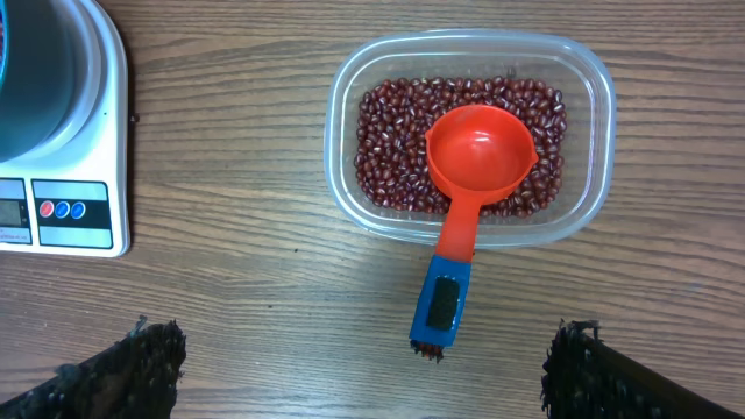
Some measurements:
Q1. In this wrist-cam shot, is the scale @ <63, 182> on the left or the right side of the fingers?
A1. left

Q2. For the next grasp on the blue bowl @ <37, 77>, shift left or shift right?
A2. left

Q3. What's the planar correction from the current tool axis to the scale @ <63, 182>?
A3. left by 246mm / down by 34mm

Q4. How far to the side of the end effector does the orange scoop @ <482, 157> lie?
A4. right by 74mm

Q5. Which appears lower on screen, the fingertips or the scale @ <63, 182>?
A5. the fingertips

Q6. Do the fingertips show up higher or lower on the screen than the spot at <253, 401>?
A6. higher

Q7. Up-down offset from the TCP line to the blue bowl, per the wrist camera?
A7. up by 48mm

